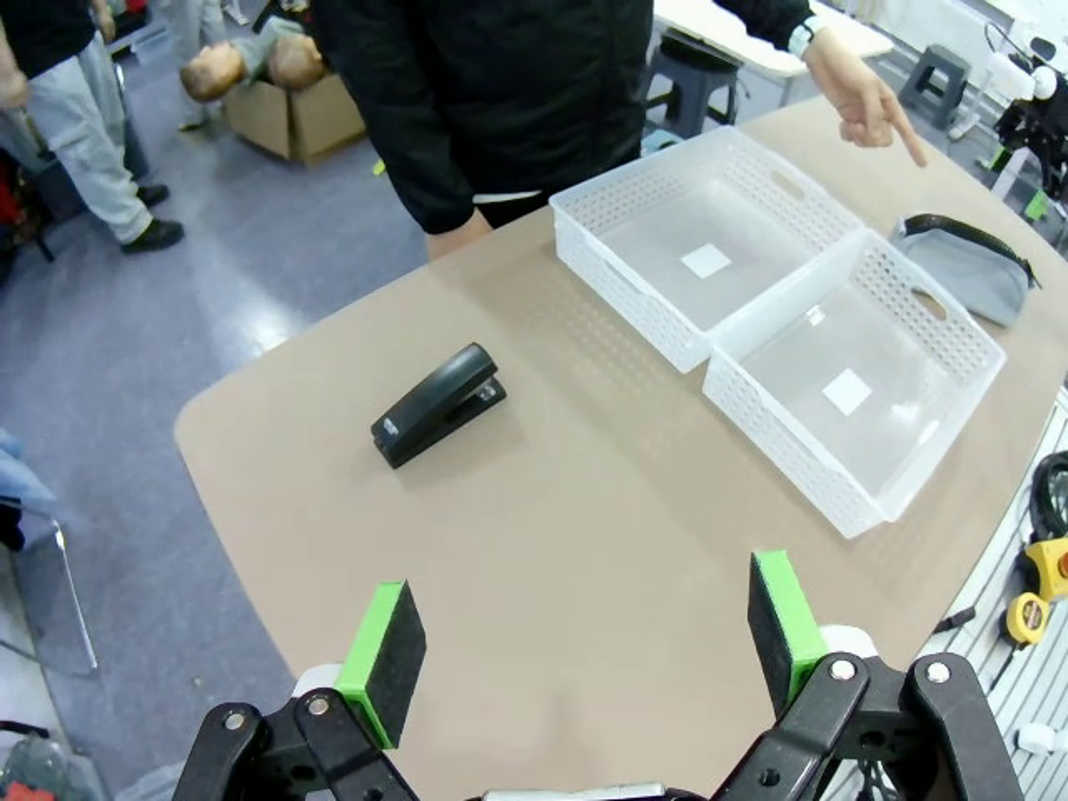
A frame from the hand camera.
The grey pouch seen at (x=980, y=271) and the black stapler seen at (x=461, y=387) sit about 65.4 cm from each other.
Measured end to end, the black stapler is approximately 11.4 cm.
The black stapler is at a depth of 47.8 cm.
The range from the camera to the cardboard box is 194.5 cm.
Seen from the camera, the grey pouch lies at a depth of 60.7 cm.
